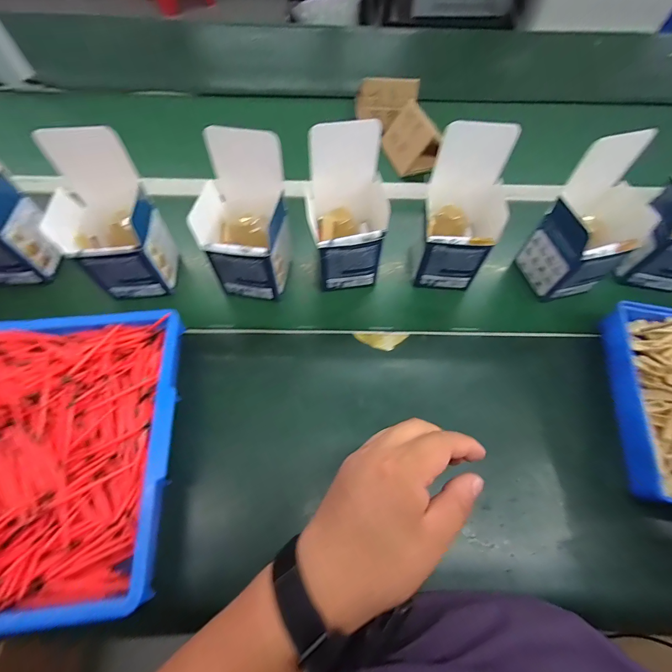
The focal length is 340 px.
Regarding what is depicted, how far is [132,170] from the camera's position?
1.280 ft

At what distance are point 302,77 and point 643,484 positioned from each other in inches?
34.88

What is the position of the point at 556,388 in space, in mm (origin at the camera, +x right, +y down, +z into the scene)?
(272, 65, 415)

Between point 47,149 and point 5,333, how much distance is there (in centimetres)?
20.7

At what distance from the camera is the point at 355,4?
5.850 feet

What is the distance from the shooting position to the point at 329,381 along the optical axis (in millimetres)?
412

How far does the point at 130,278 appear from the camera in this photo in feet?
1.420

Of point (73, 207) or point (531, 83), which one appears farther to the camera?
point (531, 83)

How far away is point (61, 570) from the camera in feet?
0.926

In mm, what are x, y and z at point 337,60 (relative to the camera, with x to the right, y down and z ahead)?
(3, -611, 745)

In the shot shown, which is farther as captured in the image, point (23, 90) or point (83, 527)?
point (23, 90)

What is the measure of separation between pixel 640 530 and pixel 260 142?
22.39 inches

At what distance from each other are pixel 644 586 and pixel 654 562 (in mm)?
26

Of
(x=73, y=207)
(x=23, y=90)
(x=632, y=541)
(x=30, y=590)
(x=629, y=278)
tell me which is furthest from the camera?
(x=23, y=90)

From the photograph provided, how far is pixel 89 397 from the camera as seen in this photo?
1.171ft

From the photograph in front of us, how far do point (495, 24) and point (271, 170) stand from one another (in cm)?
175.0

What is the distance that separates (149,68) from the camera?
2.420 feet

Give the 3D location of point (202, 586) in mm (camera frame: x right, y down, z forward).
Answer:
(-140, 263, 355)

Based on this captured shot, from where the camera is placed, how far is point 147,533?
29.6cm

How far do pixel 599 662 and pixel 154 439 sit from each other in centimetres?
40.2

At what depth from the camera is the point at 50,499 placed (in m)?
0.315

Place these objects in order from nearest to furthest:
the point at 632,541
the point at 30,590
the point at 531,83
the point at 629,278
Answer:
the point at 30,590, the point at 632,541, the point at 629,278, the point at 531,83
